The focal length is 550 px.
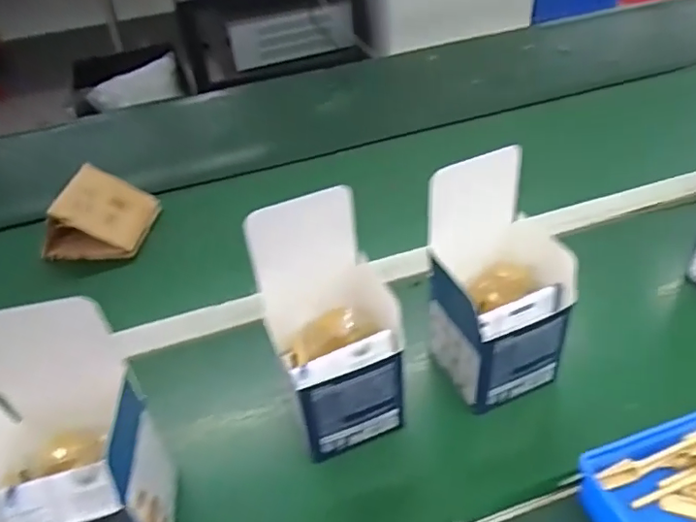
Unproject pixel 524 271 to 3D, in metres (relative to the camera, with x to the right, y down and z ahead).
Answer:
(0.144, 0.008, 0.446)

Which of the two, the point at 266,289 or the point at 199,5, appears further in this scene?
the point at 199,5

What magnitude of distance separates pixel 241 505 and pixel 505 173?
328 millimetres

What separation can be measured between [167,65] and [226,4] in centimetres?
63.6

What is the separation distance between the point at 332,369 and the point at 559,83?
0.823 metres

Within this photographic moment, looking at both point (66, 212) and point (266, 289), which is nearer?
point (266, 289)

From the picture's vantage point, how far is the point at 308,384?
14.72 inches

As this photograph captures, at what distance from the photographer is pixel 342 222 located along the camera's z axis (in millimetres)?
411

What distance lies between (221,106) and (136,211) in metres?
0.531

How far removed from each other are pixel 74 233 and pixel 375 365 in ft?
1.463

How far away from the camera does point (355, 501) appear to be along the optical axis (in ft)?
1.472

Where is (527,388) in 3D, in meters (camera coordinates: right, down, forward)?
(0.147, 0.105, 0.449)

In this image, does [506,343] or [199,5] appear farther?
[199,5]

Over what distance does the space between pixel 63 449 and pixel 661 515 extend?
15.50 inches

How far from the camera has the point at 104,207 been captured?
676 millimetres

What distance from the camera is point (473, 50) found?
94.2 cm

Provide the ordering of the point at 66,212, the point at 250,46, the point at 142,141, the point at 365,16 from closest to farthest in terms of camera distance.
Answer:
the point at 66,212 → the point at 142,141 → the point at 250,46 → the point at 365,16

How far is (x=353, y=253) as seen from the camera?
425 mm

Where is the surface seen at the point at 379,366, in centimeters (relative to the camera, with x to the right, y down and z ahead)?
(2.2, 7.4, 38.7)

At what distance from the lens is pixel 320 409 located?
1.277ft

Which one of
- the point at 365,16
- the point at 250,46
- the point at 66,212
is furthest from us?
the point at 365,16

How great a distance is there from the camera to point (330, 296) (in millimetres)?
428

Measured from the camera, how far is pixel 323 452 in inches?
16.58
